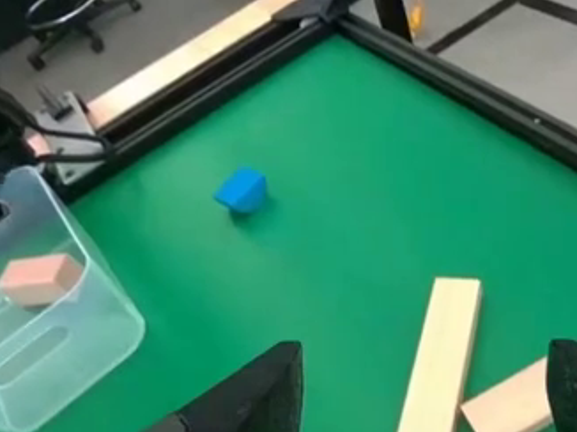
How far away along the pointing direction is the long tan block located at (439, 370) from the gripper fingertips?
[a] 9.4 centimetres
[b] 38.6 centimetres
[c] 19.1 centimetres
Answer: c
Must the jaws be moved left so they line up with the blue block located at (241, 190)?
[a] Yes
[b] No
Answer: a
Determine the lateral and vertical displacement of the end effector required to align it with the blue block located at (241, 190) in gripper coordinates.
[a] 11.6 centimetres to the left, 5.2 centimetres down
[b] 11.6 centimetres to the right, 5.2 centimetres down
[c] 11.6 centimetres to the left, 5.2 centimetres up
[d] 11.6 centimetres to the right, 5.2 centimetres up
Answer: a
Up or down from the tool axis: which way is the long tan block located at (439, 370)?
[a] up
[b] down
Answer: b
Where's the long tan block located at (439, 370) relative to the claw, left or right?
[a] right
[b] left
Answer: a
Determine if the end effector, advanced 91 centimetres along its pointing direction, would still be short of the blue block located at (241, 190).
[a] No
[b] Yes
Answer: a
